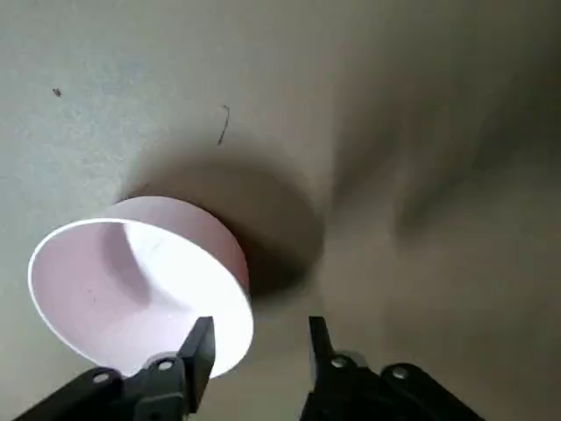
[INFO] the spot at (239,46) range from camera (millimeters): 149
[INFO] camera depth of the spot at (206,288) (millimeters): 225
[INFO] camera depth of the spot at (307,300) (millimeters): 222
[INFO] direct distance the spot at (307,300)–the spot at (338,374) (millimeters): 122
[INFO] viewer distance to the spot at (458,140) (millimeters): 160
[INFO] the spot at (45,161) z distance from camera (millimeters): 190
